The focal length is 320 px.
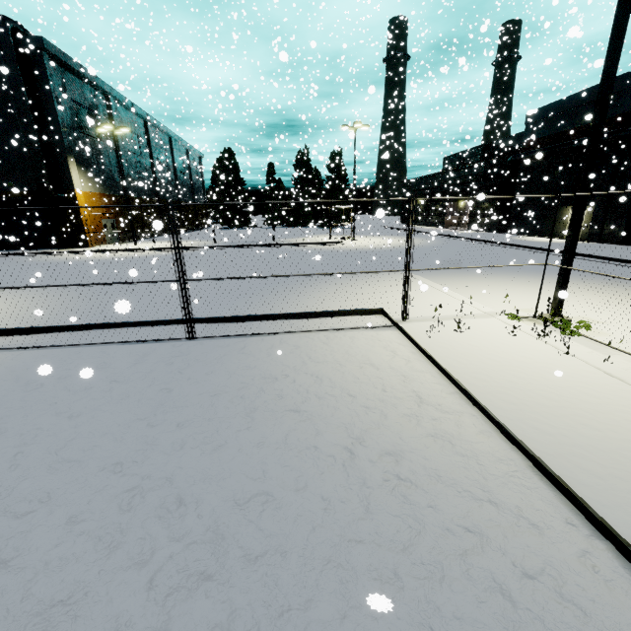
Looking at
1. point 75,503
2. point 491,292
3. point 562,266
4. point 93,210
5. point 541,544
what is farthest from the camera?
point 93,210

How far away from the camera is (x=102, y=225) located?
32.0m

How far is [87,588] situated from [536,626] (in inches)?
133

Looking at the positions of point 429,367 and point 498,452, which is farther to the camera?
point 429,367

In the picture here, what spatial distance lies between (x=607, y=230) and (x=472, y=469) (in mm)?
28801

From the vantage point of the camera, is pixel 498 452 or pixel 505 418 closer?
pixel 498 452

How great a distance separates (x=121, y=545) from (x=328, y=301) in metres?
7.72

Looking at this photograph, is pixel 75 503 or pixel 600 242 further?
pixel 600 242

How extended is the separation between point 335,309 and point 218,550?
267 inches

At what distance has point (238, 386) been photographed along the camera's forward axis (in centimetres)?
538

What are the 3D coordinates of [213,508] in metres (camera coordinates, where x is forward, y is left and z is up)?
(3.16, 1.02, -1.93)

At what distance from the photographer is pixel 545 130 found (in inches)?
1101

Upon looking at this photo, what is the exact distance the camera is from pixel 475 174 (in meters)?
37.9

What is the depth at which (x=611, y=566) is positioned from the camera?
8.45 ft

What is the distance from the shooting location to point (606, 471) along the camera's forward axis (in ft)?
10.8

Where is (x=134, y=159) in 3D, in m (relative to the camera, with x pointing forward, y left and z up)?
(39.94, 22.90, 19.78)

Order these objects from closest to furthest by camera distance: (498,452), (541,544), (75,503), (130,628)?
(130,628)
(541,544)
(75,503)
(498,452)

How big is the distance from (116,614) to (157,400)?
3.01 m

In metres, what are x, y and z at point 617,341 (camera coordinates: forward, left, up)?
(6.77, -6.49, -0.56)

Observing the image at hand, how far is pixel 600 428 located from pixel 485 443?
1.43 meters

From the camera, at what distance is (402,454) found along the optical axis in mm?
3793

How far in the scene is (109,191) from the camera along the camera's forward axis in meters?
33.8

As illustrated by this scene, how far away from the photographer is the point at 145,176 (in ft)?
141
